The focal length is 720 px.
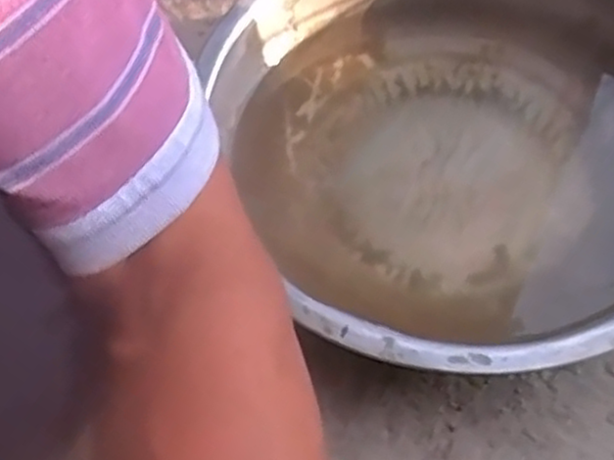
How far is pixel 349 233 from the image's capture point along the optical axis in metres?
0.53

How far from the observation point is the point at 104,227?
8.78 inches

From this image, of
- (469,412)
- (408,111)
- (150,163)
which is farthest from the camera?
(408,111)

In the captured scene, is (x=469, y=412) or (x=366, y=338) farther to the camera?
(x=469, y=412)

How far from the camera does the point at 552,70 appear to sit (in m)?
0.59

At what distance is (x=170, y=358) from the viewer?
242 millimetres

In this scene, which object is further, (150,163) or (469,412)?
(469,412)

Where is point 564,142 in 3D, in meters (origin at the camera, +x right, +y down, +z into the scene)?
(0.201, -0.066, 0.568)

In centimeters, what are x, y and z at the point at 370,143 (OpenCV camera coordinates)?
(5.0, -6.6, 56.8)

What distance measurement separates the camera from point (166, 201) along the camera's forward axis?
0.23 metres

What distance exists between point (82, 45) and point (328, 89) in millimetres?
410

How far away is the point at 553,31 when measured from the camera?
23.29 inches

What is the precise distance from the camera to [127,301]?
9.93 inches

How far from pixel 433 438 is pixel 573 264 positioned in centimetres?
15.1

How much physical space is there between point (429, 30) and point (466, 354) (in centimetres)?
32.1

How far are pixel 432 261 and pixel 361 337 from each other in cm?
11.7

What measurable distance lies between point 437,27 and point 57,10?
18.41 inches

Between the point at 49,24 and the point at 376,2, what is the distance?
0.46 meters

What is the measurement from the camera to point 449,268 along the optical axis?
508mm

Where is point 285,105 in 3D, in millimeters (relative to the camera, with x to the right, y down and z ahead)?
(-17, -97, 584)

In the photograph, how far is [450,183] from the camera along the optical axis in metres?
0.54

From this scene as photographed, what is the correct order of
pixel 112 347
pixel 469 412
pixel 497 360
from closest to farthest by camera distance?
pixel 112 347, pixel 497 360, pixel 469 412

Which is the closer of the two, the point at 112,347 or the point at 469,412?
the point at 112,347
